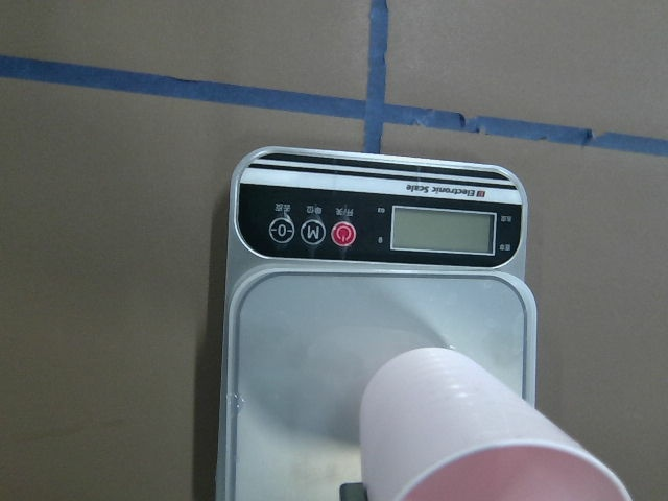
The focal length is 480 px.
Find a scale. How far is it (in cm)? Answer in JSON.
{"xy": [367, 258], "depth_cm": 23.0}
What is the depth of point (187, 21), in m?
0.234
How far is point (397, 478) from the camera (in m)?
0.142
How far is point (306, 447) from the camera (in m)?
0.211
